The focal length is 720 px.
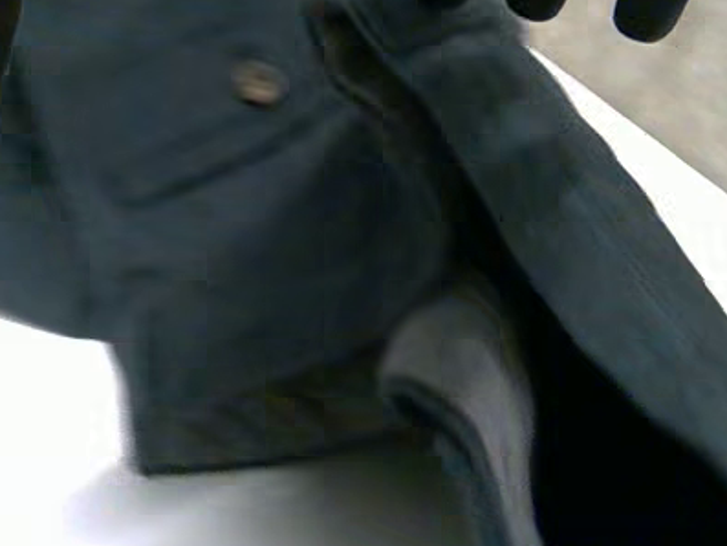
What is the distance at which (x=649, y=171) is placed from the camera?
25.40 inches

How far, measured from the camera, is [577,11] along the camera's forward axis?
29.05 inches

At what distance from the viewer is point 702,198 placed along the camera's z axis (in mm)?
655

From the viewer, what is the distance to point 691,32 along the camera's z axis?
2.233 ft

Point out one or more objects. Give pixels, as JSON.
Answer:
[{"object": "garment", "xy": [290, 217]}, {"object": "button", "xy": [260, 85]}]

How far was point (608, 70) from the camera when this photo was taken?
737 millimetres

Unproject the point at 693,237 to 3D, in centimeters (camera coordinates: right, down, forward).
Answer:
(25.4, -2.8, 57.2)

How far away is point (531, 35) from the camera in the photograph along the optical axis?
773 mm

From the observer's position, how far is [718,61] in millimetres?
674

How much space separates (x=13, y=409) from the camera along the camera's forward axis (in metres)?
0.242

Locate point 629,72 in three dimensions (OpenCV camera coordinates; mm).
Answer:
(263, -200, 725)
